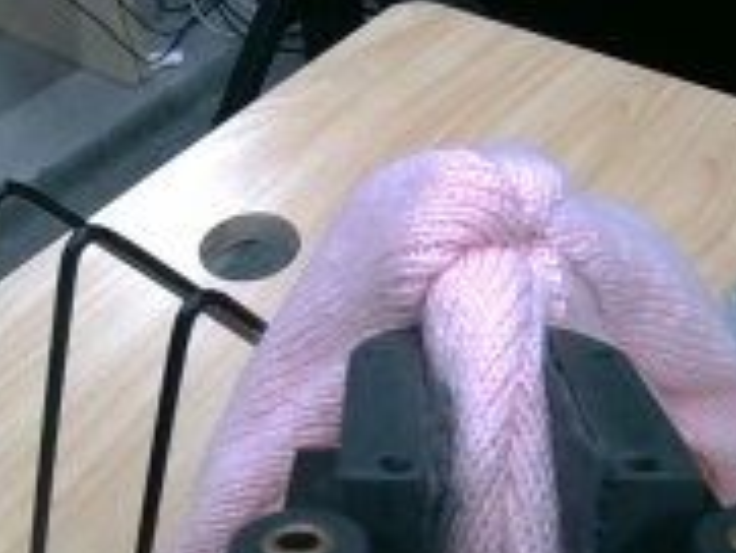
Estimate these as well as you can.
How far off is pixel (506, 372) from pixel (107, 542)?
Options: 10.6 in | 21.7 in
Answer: 10.6 in
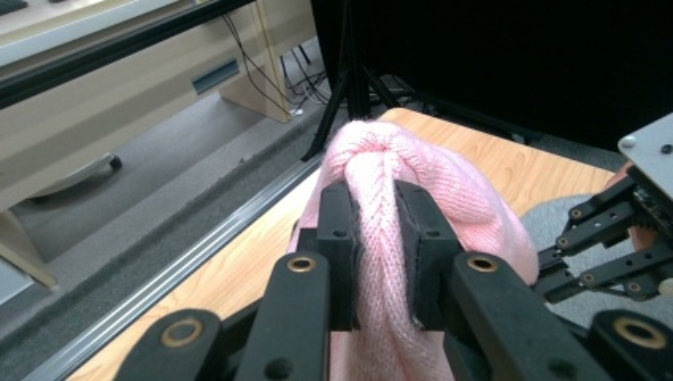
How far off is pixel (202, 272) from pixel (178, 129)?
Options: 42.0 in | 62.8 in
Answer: 62.8 in
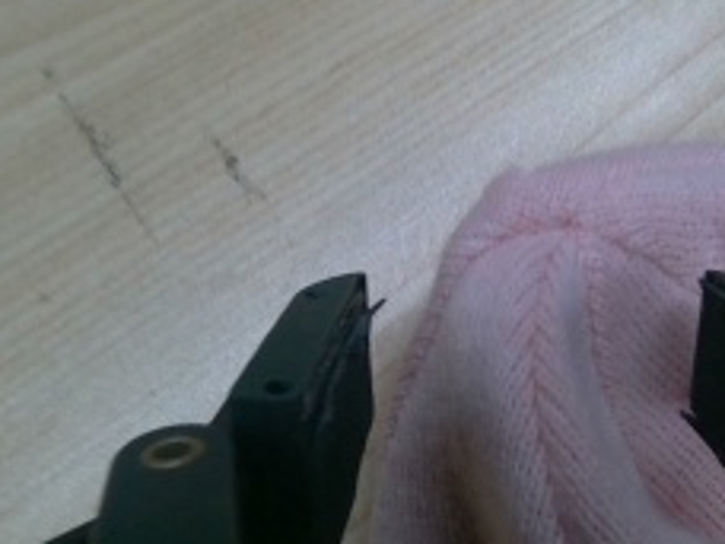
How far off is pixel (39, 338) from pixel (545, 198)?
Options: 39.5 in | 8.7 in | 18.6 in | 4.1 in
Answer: 4.1 in
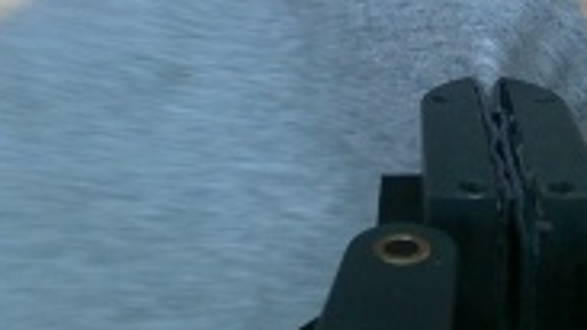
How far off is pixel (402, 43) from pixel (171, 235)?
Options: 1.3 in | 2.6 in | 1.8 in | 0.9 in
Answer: 2.6 in
